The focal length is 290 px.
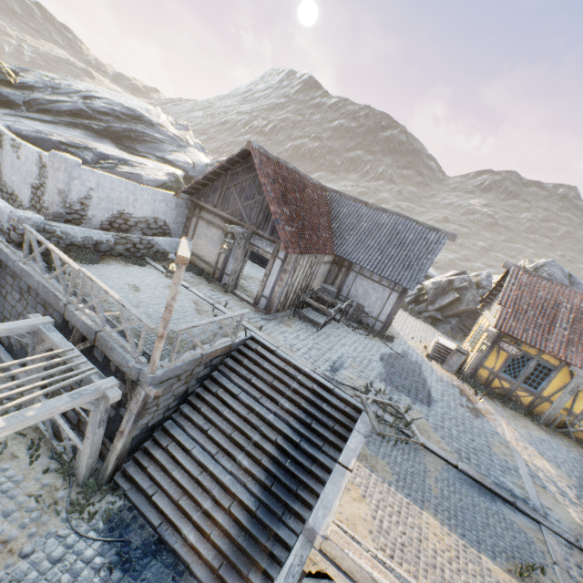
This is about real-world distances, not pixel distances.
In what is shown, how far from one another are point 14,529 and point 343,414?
7.84 m

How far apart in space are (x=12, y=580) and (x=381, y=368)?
1110 centimetres

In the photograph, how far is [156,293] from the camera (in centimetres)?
1036

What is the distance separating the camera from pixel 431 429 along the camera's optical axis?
912cm

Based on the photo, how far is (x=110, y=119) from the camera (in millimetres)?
21625

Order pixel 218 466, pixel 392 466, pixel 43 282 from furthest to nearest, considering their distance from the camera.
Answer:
pixel 43 282 → pixel 218 466 → pixel 392 466

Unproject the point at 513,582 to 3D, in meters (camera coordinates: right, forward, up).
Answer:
(4.19, 5.50, -5.49)

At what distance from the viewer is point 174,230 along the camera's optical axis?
13859 millimetres

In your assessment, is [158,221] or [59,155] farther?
[158,221]

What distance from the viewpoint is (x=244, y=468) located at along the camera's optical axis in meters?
7.70

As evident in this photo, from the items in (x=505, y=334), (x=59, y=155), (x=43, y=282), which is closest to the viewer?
(x=43, y=282)

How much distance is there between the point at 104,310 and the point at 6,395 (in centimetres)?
335

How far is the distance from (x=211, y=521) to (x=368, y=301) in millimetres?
11654

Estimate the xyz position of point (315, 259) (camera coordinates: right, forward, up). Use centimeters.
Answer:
(113, 1359, 151)

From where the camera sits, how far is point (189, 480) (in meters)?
7.48

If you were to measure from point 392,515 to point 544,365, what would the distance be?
1149cm

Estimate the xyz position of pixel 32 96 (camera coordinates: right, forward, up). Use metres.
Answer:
(-17.25, 19.41, 13.01)

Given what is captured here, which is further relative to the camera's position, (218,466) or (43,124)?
(43,124)

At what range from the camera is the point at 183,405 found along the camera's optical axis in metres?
8.65

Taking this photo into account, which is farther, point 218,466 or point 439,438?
point 439,438

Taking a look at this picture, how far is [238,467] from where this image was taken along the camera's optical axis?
304 inches

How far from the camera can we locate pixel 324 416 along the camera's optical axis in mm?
8594

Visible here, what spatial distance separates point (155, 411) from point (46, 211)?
820cm
